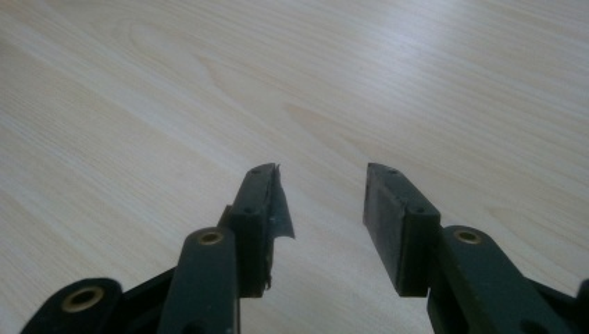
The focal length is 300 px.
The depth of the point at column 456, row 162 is 8 inches.
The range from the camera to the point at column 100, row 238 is 6 inches.
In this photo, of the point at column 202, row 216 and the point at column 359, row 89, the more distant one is the point at column 359, row 89.
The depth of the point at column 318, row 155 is 8 inches.
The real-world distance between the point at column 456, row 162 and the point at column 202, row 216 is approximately 7 inches.
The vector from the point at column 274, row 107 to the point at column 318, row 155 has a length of 2 inches.
